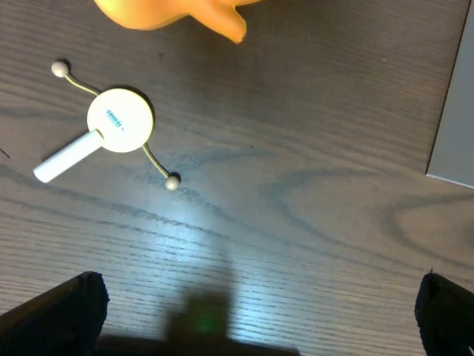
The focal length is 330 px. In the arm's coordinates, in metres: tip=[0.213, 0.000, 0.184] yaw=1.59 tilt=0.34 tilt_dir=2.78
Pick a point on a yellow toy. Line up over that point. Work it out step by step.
Yellow toy: pixel (143, 10)
Going straight down, the gripper lands at: (226, 181)
Error right in the picture ≈ -0.055 m
Error up in the picture ≈ 0.121 m
Picture right, in the arm's axes = (cos(yaw), sin(yaw)) = (cos(1.59), sin(1.59)) = (-0.019, 1.000)
Picture up, in the arm's axes = (-sin(yaw), cos(yaw)) = (-1.000, -0.019)
Move = error right · picture right + error up · picture up = -0.055 · (-0.019, 1.000) + 0.121 · (-1.000, -0.019) = (-0.120, -0.057) m
Goal = tip + move = (0.213, 0.000) + (-0.120, -0.057) = (0.093, -0.057) m
Distance to move = √((-0.120)² + (-0.057)²) = 0.133 m
Lined up before the move (within 0.02 m)? 0.133 ≥ 0.02, so no
